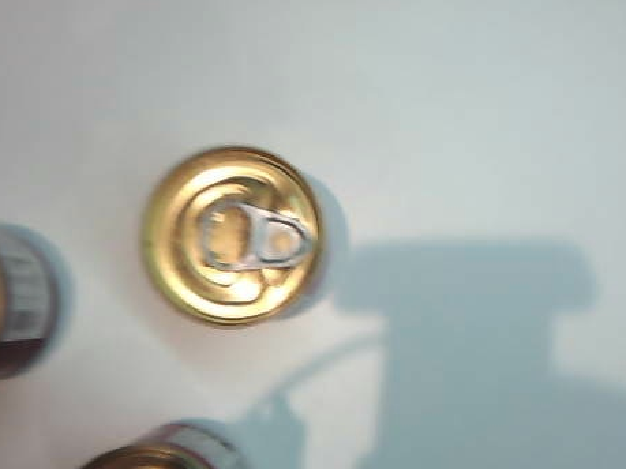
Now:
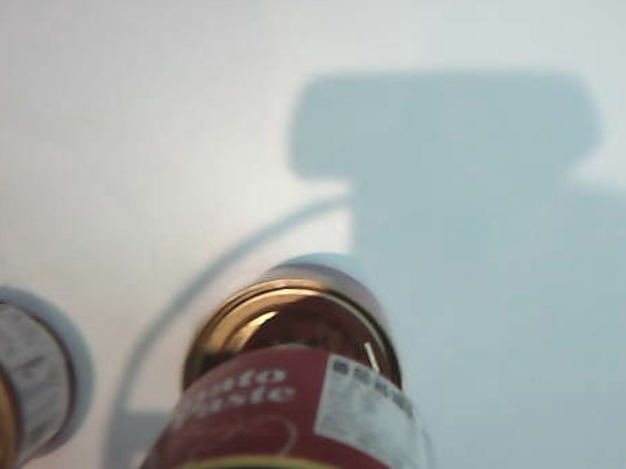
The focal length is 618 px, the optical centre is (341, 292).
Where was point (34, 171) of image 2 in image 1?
[39, 123]
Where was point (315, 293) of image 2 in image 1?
moved
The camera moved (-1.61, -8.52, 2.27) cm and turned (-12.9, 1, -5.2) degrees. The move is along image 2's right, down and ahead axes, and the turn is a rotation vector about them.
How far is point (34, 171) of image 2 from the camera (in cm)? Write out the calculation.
In image 1: (39, 123)
Lens distortion: small
Corrected for the turn = (39, 123) rotated by (12.9, -1, 5.2) degrees = (19, -73)
Shift in y = -73 − 171 = -244 px
Pixels from centre = -73 − 292 = -365 px
Depth = (focal length × move down − pixels from centre × move ahead) / shift = (618 × (-8.52) − (-365) × 2.27) / (-244) = (-5265.36 − (-828.55)) / (-244) = -4436.81 / (-244) = 18.2 cm
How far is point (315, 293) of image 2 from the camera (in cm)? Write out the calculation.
In image 1: it moved, so can't triangulate
Depth ≈ 15.1 cm
